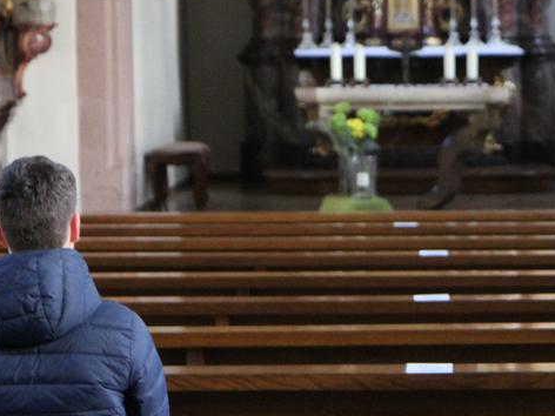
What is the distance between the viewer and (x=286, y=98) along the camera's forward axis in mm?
14519

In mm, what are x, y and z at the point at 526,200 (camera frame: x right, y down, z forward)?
(1884, -61, 12741)

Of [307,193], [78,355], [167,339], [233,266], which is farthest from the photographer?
[307,193]

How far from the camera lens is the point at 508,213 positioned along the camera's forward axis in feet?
24.3

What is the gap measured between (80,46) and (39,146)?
0.70 meters

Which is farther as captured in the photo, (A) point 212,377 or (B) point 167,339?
(B) point 167,339

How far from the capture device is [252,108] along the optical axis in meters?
14.8

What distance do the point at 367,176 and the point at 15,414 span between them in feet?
24.5

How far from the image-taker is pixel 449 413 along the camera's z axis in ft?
10.8

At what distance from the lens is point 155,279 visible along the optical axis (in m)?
5.26

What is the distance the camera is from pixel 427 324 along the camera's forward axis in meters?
4.22

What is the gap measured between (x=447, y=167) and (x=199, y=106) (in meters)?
5.00

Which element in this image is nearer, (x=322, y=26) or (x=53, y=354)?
(x=53, y=354)

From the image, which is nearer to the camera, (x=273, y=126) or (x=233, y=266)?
(x=233, y=266)

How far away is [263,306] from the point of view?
4.62m

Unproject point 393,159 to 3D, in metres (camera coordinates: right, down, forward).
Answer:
(0.95, -0.40, 13.94)

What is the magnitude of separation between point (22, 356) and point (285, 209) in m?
9.15

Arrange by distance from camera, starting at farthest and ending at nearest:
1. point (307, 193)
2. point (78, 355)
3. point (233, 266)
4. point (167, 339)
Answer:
point (307, 193)
point (233, 266)
point (167, 339)
point (78, 355)

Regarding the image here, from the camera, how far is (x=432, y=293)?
207 inches

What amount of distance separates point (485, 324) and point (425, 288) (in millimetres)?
1115

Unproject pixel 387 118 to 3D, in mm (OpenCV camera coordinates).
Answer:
(878, -720, 13526)

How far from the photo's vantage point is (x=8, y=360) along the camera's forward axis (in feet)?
9.53

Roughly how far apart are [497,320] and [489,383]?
145cm
